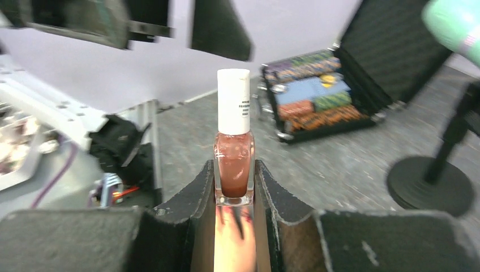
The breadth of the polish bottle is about 1.9 cm.
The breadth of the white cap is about 1.5 cm.
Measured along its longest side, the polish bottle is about 6.6 cm.
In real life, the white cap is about 3.1 cm long.
